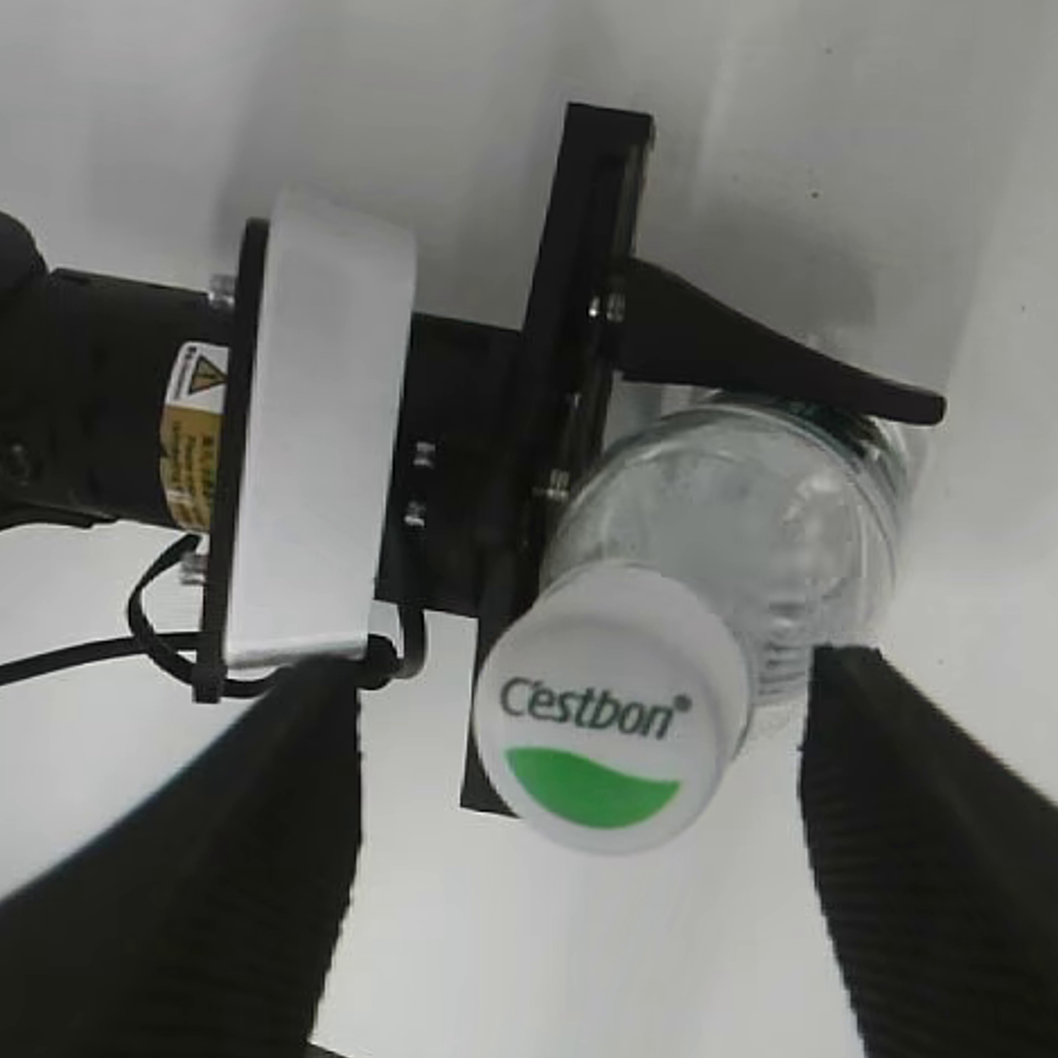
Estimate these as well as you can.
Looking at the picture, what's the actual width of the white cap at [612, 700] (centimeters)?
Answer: 3.0 centimeters
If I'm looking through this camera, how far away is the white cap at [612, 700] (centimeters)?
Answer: 11.5 centimeters
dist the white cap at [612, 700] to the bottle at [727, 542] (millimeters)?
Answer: 57 millimeters
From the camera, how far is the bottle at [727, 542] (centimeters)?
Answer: 16.6 centimeters
